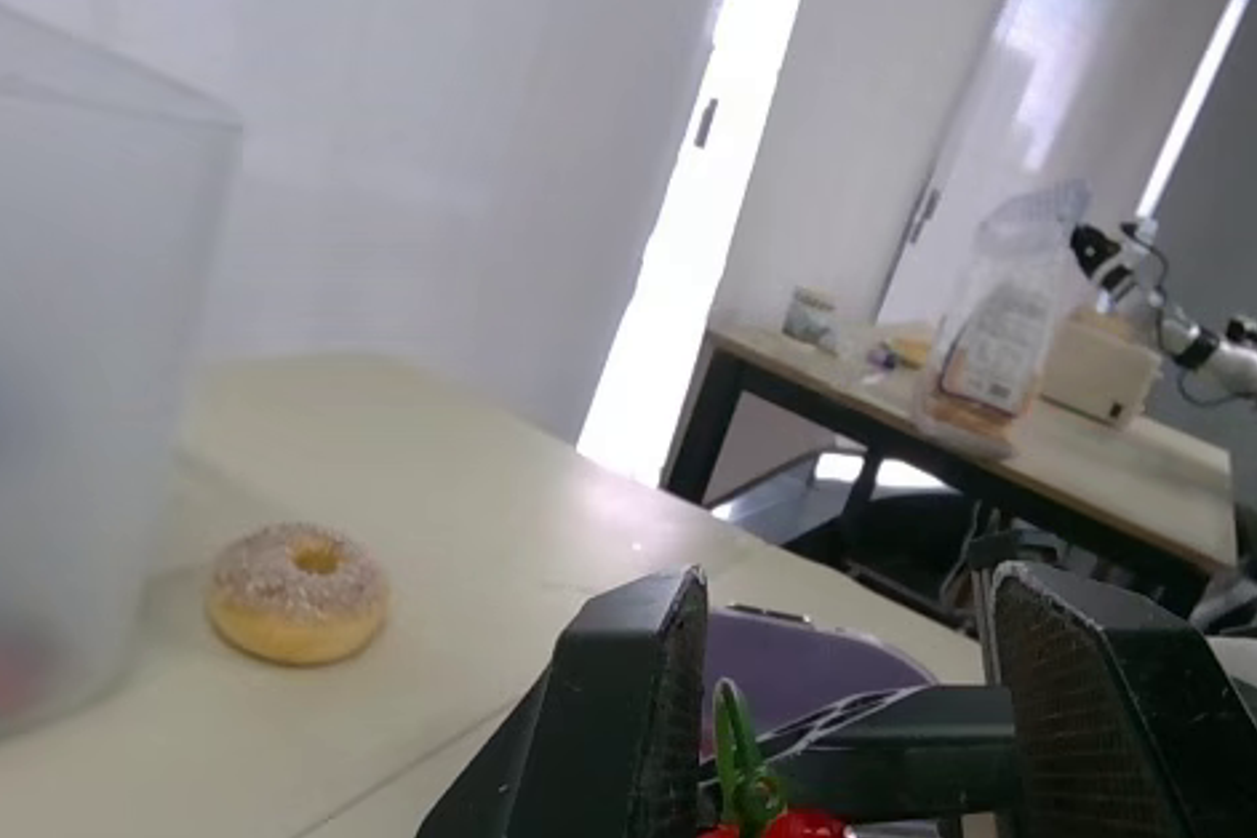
How far does the camera sit from the small donut in cm? A rough figure will do. Say it as you would aloud. -> forty-five centimetres
the small donut how wide
Give it in cm. A rough figure will do. Say it as you would aloud. -> seven centimetres
